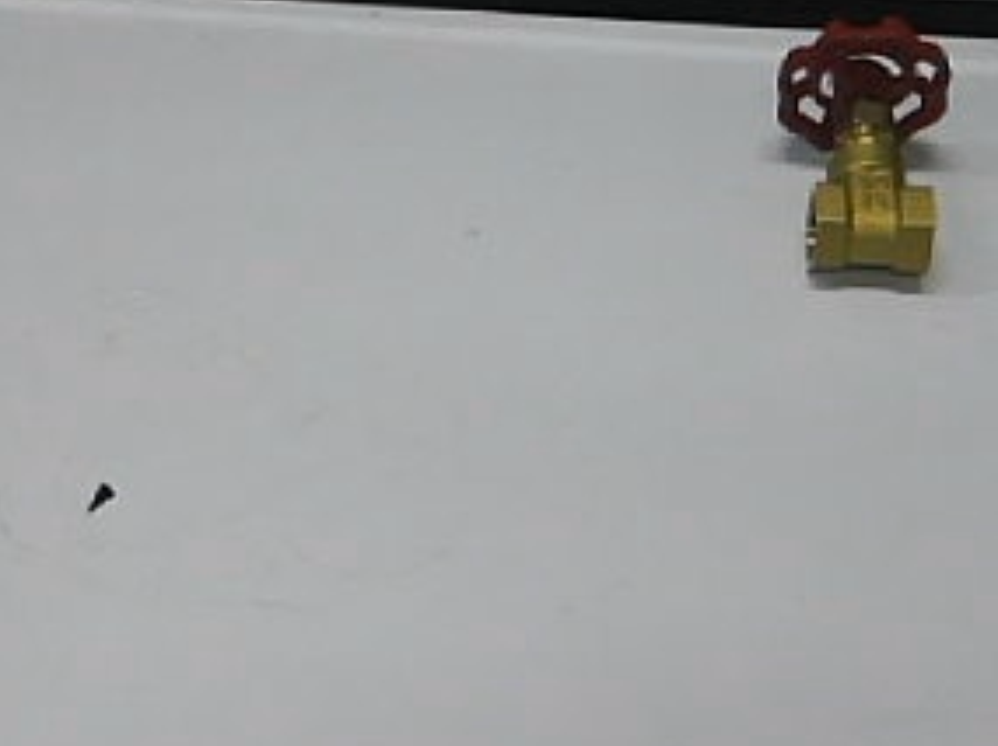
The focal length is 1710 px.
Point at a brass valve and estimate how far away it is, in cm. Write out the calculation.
Location: (859, 89)
Endpoints: (856, 269), (865, 28)
Apparent span = sqrt((865 - 856)^2 + (269 - 28)^2) = 241 px
Real span ≈ 7.1 cm
Depth = focal length * real span / apparent span = 1710 * 7.1 / 241 = 50.4 cm
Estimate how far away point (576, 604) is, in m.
0.409
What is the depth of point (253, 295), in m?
0.476
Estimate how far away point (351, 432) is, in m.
0.443
